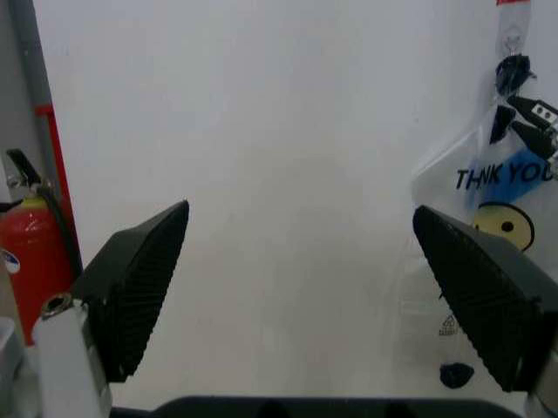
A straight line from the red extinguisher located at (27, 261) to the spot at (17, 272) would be 0.9 inches long.
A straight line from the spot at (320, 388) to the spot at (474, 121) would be 18.8 inches long.
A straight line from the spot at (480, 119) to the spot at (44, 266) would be 33.2 inches long.
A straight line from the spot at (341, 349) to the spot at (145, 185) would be 18.2 inches long.
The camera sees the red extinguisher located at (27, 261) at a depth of 22.1 inches.
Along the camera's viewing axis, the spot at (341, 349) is 22.7 inches out.
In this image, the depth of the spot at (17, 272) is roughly 22.0 inches.
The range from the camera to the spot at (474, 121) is 18.2 inches.
